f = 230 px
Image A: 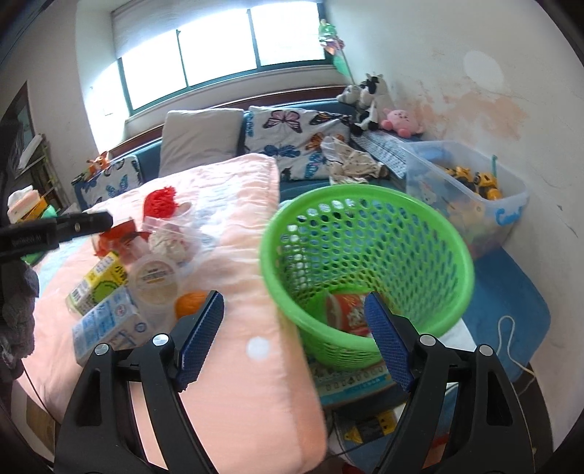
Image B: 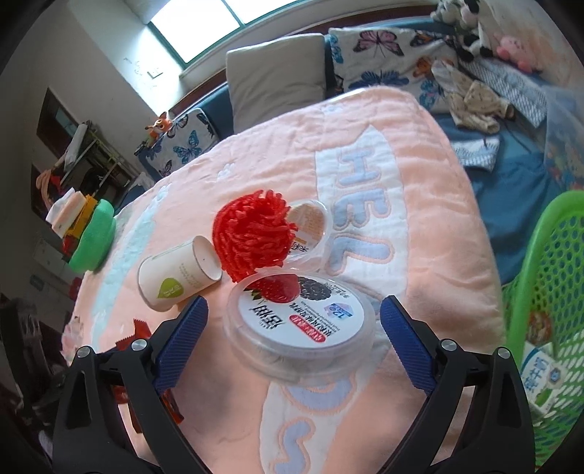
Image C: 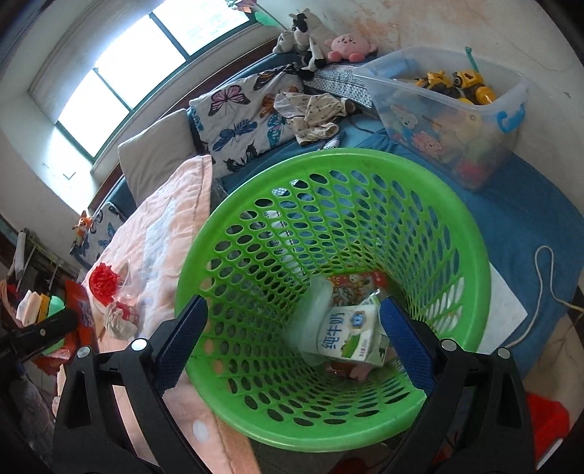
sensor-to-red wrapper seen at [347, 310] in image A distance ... 371 mm
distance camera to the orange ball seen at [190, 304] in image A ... 204 mm
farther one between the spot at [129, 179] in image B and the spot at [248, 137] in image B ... the spot at [129, 179] in image B
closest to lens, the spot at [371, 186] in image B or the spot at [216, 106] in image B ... the spot at [371, 186] in image B
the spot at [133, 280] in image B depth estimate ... 355 mm
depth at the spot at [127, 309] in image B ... 314 mm
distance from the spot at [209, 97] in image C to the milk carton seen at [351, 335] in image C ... 1171 mm
